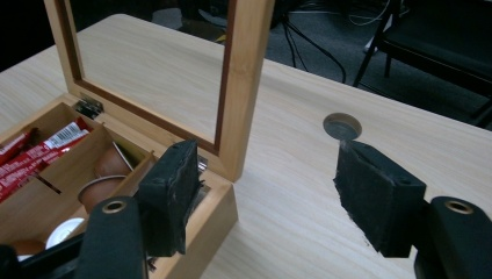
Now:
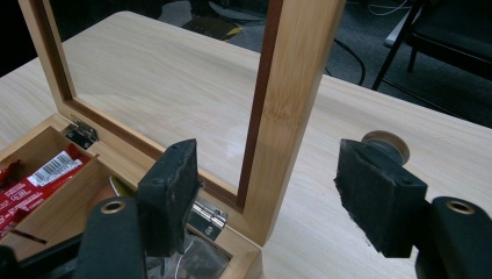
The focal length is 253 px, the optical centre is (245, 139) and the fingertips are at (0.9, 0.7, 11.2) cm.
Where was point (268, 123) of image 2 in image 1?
[232, 78]
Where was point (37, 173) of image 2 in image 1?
[52, 138]
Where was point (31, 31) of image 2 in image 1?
[51, 21]
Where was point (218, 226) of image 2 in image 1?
[201, 169]
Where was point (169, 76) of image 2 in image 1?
[162, 69]
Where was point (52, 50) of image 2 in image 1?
[68, 38]
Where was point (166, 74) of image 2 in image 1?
[159, 68]
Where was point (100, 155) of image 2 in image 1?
[105, 122]
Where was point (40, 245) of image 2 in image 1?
[55, 196]
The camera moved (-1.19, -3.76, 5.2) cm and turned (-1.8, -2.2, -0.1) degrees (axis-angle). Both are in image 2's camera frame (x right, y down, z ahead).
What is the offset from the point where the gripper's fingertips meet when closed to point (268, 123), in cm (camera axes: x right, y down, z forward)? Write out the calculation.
In image 1: (232, 78)
Lens distortion: small
Corrected for the turn = (232, 78) rotated by (1.8, 2.2, 0.1) degrees = (242, 70)
Shift in y = 70 - 123 = -53 px
Pixels from centre = 70 - 139 = -69 px
Depth = (focal length × move down - pixels from centre × move ahead) / shift = (253 × (-3.76) - (-69) × 5.2) / (-53) = (-951.28 - (-358.8)) / (-53) = -592.48 / (-53) = 11.2 cm
Right of the camera = (x - centre x) × depth / focal length = (268 - 245) × 11.2 / 253 = 1.0 cm
Down from the camera = (y - centre y) × depth / focal length = (123 - 139) × 11.2 / 253 = -0.7 cm
Offset = (right, down, depth) - fingertips = (1.0, -0.7, 11.2) - (0.9, 0.7, 11.2) = (0.1, -1.4, 0.0) cm
Between the fingers? maybe
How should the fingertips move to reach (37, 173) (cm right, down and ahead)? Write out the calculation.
In image 1: (52, 138)
Lens distortion: small
Corrected for the turn = (52, 138) rotated by (1.8, 2.2, 0.1) degrees = (67, 130)
Shift in y = 130 - 173 = -43 px
Pixels from centre = 130 - 139 = -9 px
Depth = (focal length × move down - pixels from centre × move ahead) / shift = (253 × (-3.76) - (-9) × 5.2) / (-43) = (-951.28 - (-46.8)) / (-43) = -904.48 / (-43) = 21.0 cm
Right of the camera ≈ -17.4 cm
Down from the camera ≈ 2.9 cm
Offset = (right, down, depth) - fingertips = (-17.4, 2.9, 21.0) - (0.9, 0.7, 11.2) = (-18.3, 2.2, 9.8) cm
Between the fingers? no
